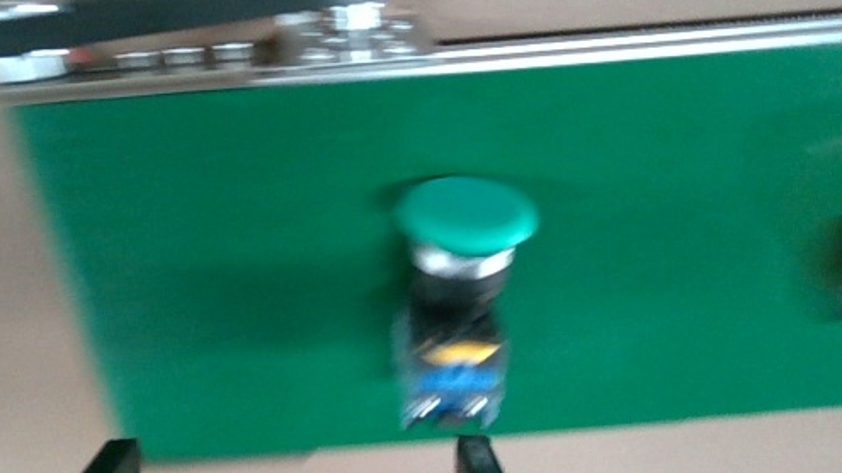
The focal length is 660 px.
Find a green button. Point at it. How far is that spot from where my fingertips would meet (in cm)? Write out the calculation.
Where the fingertips would meet: pixel (300, 462), depth ≈ 16.4 cm
Green button: pixel (458, 291), depth ≈ 21.0 cm
Forward = object depth - fingertip depth = 21.0 - 16.4 = 4.6 cm
Right of the fingertips ≈ 4.7 cm
Down from the fingertips ≈ -3.7 cm
Distance = √(forward² + right² + down²) = √(4.6² + 4.7² + (-3.7)²) = 7.5 cm
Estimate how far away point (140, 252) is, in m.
0.220
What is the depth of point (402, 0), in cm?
24.9
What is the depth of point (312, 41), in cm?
21.1
